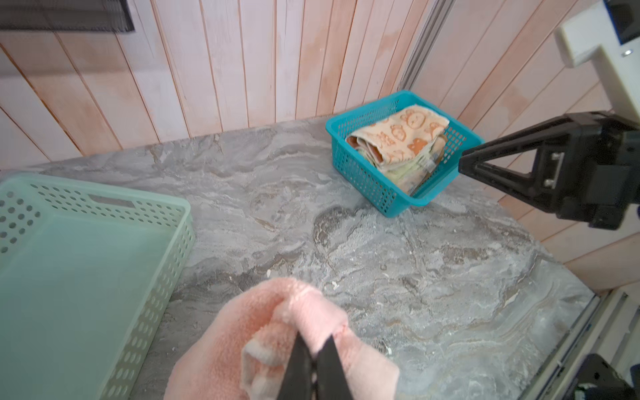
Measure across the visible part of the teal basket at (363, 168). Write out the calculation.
Actual span ≈ 26.4 cm
Edges: (360, 106), (444, 188)
Span in pixels = √((444 - 360)² + (188 - 106)²) = 117 px
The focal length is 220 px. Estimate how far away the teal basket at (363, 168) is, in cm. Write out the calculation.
Distance = focal length × actual span / span in pixels = 220 × 26.4 / 117 = 49.6 cm
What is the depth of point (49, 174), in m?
0.423
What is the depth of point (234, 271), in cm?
37.9
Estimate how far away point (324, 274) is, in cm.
40.3
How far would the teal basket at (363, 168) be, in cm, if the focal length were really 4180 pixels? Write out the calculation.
Distance = focal length × actual span / span in pixels = 4180 × 26.4 / 117 = 943.2 cm
